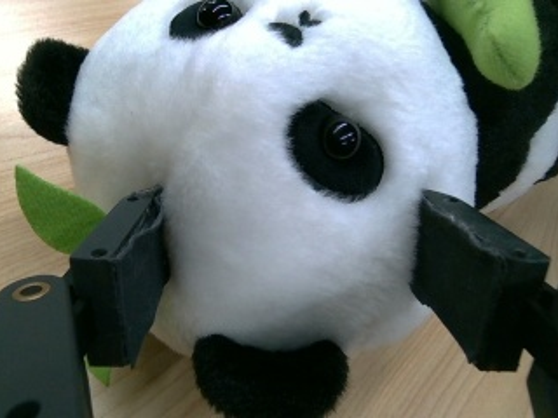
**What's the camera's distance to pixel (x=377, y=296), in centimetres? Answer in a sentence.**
Pixel (x=377, y=296) appears at a camera distance of 9.2 centimetres.

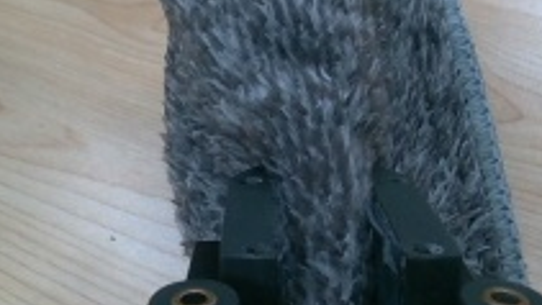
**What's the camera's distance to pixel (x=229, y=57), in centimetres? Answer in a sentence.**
Pixel (x=229, y=57) appears at a camera distance of 9.6 centimetres.

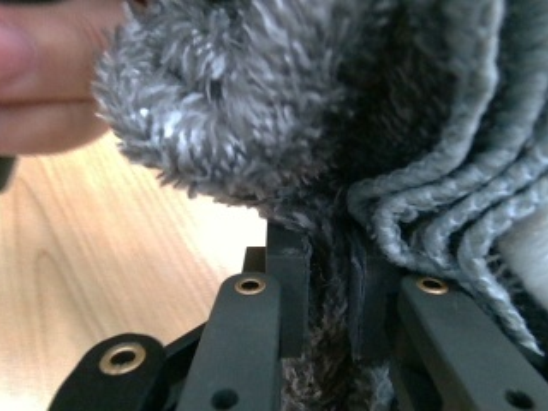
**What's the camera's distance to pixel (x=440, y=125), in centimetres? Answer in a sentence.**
Pixel (x=440, y=125) appears at a camera distance of 6.5 centimetres.

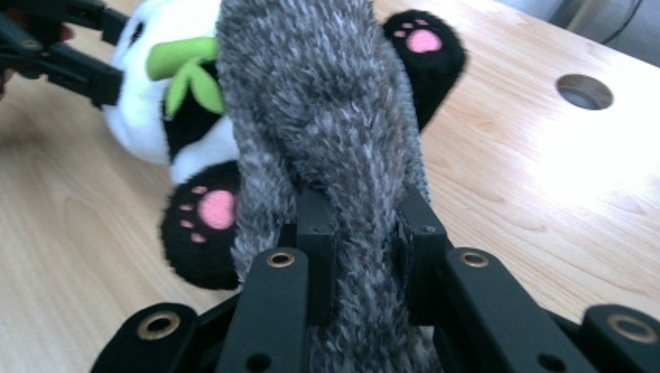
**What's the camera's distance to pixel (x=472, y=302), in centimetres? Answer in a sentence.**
Pixel (x=472, y=302) appears at a camera distance of 6.0 centimetres.

